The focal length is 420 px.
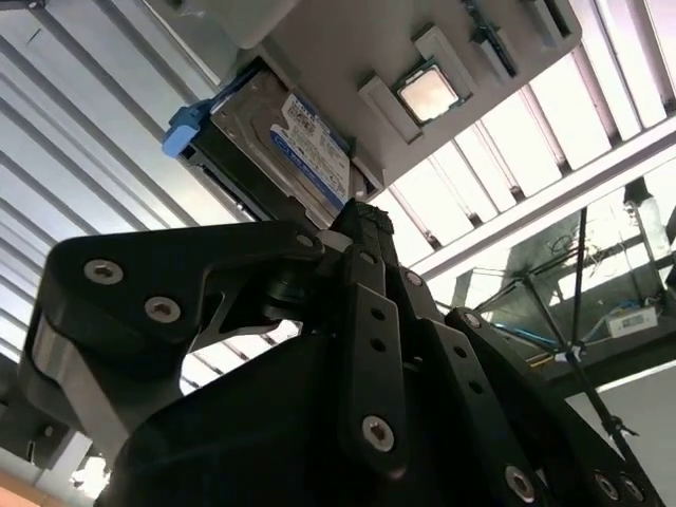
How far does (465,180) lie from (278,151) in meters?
0.195

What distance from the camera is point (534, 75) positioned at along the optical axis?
0.947ft

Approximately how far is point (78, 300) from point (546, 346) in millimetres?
1590

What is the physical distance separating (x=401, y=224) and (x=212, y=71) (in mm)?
191

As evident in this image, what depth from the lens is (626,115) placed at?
30.9cm

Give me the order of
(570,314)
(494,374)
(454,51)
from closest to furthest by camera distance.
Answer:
(494,374) → (454,51) → (570,314)

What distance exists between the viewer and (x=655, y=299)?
4.585 ft

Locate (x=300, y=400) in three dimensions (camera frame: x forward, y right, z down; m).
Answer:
(0.072, -0.006, 0.026)

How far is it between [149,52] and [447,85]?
0.691ft

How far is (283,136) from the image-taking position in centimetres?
21.5

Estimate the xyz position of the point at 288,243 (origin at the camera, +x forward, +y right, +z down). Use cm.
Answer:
(10.7, -1.2, -0.2)

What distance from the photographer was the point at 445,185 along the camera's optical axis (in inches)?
13.58

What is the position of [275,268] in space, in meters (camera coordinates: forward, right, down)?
(0.104, -0.015, 0.004)

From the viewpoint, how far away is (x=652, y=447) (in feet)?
4.849

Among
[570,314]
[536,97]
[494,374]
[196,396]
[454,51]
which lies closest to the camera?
[196,396]

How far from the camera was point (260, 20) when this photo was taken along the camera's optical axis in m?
0.155

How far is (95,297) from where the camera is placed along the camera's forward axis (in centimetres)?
6.9

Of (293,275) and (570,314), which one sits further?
(570,314)

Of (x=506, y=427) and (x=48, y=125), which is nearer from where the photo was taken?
(x=506, y=427)

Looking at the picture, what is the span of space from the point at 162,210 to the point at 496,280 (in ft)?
4.147

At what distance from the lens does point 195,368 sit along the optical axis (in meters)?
0.470

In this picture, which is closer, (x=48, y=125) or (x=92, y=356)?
(x=92, y=356)

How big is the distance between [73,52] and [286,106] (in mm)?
176
